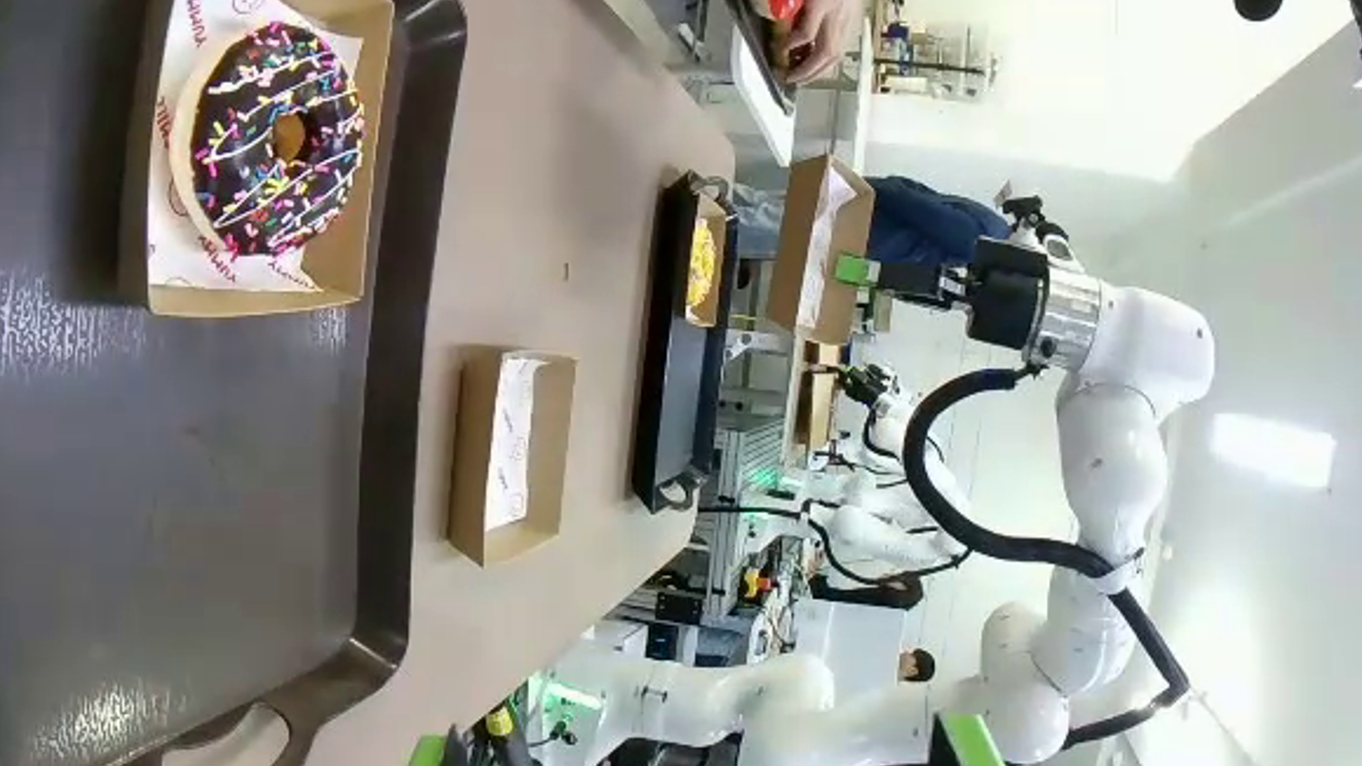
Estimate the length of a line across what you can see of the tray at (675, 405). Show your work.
Real span ≈ 39.8 cm
Opposite edges: (669, 507), (701, 180)
Span in the image = sqrt((701 - 669)^2 + (507 - 180)^2) = 329 px
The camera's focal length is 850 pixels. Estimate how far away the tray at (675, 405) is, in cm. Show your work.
Distance = focal length * real span / span in the image = 850 * 39.8 / 329 = 102.8 cm
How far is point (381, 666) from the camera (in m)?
0.454
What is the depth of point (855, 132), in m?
4.255
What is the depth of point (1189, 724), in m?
3.073
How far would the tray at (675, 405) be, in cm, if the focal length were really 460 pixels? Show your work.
Distance = focal length * real span / span in the image = 460 * 39.8 / 329 = 55.6 cm
